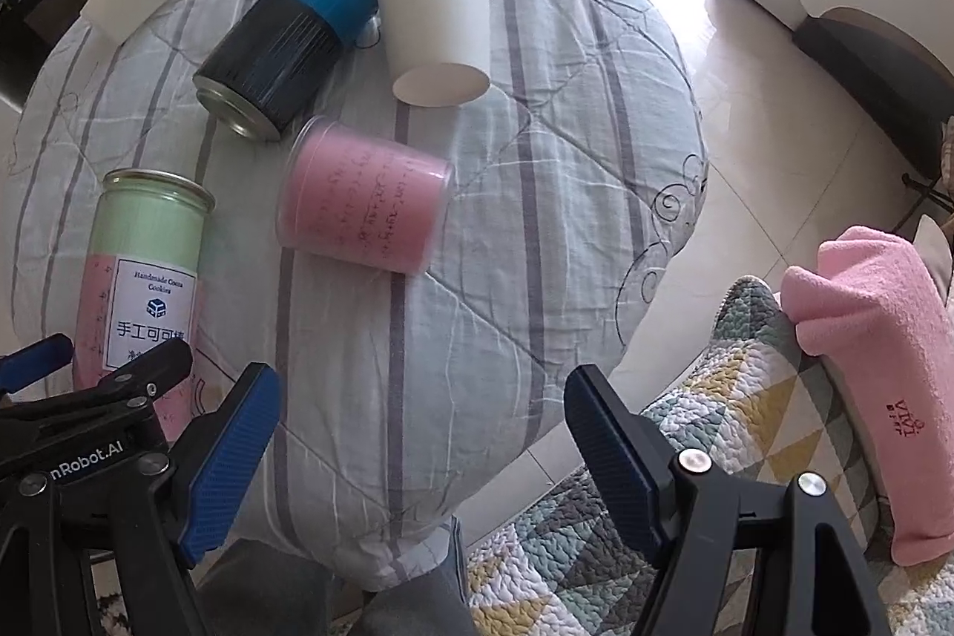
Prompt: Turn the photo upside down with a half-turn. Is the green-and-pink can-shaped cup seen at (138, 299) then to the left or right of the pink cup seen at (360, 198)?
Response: right

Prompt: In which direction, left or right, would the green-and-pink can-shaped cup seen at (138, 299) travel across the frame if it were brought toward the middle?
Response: right

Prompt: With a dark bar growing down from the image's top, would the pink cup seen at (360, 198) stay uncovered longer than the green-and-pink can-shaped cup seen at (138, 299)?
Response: no

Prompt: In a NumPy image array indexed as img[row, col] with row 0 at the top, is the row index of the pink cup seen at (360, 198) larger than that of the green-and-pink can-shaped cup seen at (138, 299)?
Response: no

